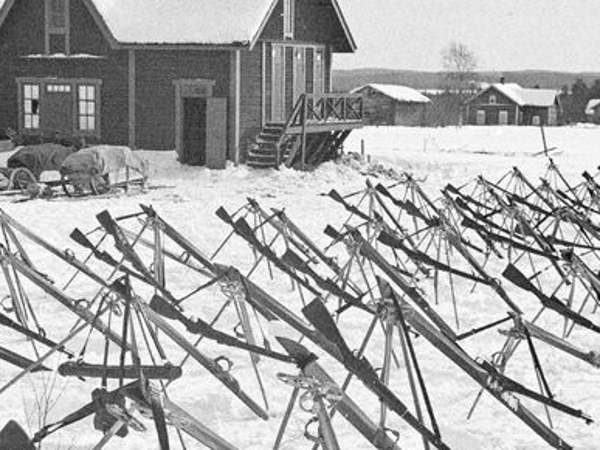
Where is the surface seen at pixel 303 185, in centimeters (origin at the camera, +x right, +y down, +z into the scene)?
(6, -83, 2357)

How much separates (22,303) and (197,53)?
56.4 ft

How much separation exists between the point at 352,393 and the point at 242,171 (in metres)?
17.2

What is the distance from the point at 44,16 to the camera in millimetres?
26274

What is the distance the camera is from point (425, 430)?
566 cm

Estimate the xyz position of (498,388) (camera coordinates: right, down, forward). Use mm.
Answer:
(1222, 1009, 6937)

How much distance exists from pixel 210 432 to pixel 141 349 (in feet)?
14.9

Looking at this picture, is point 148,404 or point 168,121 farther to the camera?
point 168,121

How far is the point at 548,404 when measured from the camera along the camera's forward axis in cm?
685

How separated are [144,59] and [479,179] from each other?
40.1 feet

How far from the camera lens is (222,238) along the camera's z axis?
15091 millimetres

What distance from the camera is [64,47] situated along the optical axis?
1036 inches

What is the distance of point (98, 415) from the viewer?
15.1 feet

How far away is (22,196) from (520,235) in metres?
9.60

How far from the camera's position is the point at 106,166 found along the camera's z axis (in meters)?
20.8

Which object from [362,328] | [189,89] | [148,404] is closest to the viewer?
[148,404]

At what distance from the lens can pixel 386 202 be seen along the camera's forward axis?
2102 centimetres

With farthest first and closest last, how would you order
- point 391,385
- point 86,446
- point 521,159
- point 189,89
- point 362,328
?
point 521,159, point 189,89, point 362,328, point 391,385, point 86,446

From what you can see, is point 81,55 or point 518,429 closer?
point 518,429

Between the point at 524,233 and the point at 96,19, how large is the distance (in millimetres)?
15134

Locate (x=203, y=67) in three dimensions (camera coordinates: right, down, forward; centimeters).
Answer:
(-222, -363, 2578)

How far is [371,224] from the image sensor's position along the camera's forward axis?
11.8m
